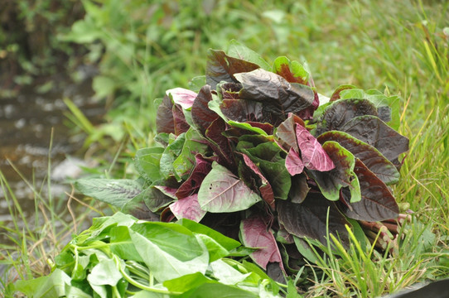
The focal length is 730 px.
Prompt: Before the grasp: does the dark red leaf located at (312,218) fit within a 14 cm grip aperture? (Y/N)
Response: Y

Prompt: What would the purple amaranth leaf located at (364,155) measure tip to tip? Round it.
Response: ~11 cm

Prompt: the depth at the purple amaranth leaf located at (364,155)? Round it.
Response: ~97 cm

